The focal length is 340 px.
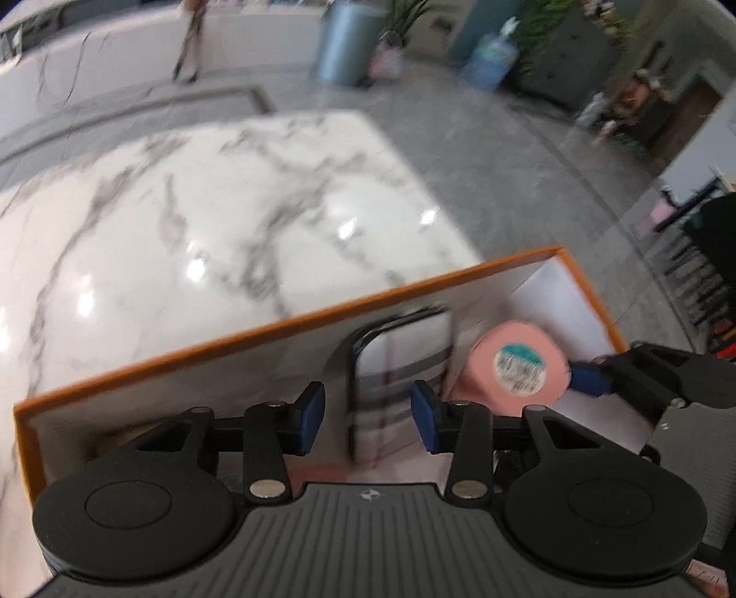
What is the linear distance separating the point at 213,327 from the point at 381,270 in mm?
145

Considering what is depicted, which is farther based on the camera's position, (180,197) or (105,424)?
(180,197)

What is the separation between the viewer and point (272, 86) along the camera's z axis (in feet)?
3.797

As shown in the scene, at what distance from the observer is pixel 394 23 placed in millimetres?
1318

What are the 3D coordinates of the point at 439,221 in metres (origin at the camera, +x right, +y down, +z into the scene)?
(0.075, -0.090, 0.349)

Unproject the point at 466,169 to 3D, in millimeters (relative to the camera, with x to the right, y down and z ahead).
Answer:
(366, -519, 1189)

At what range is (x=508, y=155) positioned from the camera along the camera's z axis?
139.5 centimetres

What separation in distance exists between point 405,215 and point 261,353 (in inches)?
9.96

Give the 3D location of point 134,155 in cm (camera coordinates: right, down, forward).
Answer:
(-25.2, -16.3, 27.8)

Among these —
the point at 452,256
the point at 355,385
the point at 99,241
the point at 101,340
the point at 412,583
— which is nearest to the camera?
the point at 412,583

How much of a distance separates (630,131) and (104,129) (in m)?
5.186

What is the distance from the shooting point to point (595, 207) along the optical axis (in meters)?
1.492

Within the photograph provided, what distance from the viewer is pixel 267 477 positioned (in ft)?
0.211

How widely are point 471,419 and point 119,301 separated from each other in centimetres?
24.7

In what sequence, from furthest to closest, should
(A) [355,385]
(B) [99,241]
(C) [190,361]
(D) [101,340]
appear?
(B) [99,241] > (D) [101,340] > (A) [355,385] > (C) [190,361]

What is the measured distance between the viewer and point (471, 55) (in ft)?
5.887

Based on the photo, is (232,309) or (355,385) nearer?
(355,385)

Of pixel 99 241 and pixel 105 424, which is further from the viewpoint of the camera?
pixel 99 241

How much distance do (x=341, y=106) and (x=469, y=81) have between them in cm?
128.1

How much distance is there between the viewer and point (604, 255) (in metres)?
1.247

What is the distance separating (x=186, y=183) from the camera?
0.916 feet

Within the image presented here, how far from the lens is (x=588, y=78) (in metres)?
2.046

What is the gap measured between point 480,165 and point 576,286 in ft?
4.035
